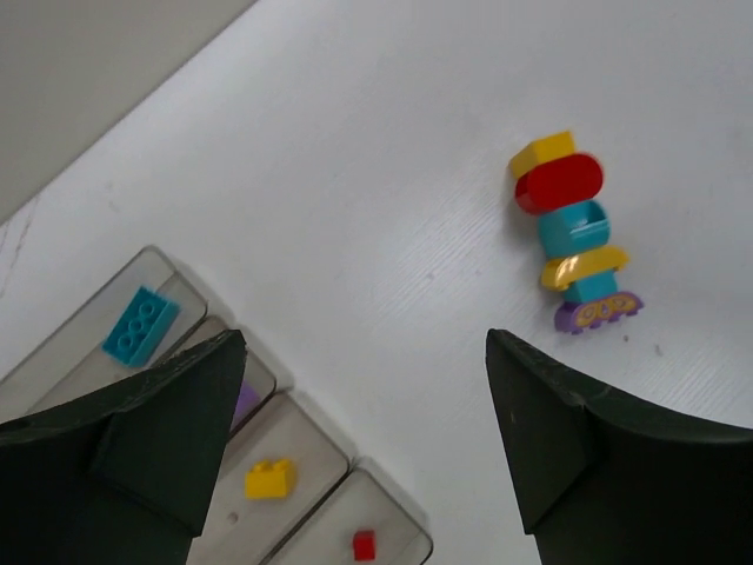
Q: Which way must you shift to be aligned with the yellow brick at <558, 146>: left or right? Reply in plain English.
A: Right, I think.
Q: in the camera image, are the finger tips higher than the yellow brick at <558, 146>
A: No.
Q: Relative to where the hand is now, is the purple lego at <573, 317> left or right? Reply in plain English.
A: The answer is right.
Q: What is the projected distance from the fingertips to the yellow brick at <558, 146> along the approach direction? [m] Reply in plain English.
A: 0.231m or so.
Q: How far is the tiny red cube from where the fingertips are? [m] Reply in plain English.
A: About 0.269m from the tiny red cube.
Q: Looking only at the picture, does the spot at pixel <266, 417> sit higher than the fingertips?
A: No.
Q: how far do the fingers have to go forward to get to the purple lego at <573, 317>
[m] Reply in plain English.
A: The purple lego at <573, 317> is 0.129m ahead.
